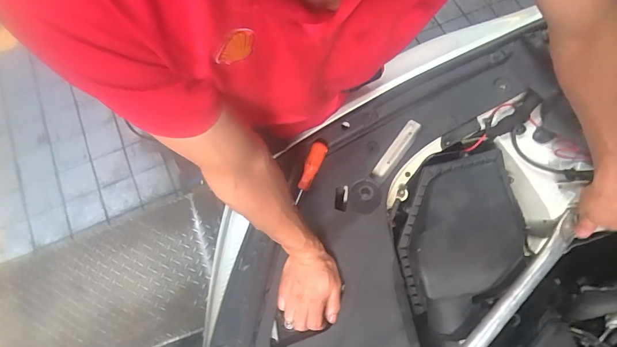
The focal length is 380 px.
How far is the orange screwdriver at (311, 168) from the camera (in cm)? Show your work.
Edge pixels: (324, 141), (294, 204)
Physical span parallel to the image plane ~ 13.3 cm
Apparent span = sqrt((324 - 294)**2 + (204 - 141)**2) = 70 px
Distance from the camera = focal length * physical span / apparent span = 380 * 13.3 / 70 = 72.2 cm
